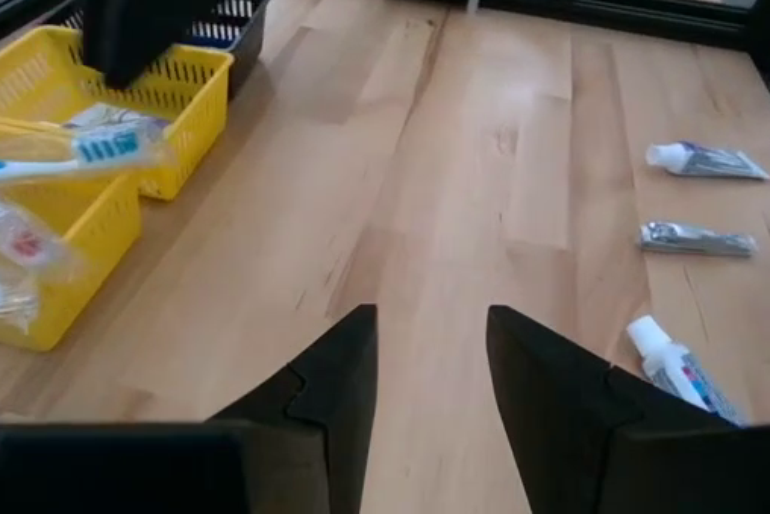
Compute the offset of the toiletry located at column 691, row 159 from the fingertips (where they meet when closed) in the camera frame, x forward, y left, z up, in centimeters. (26.2, -22.0, 8.4)
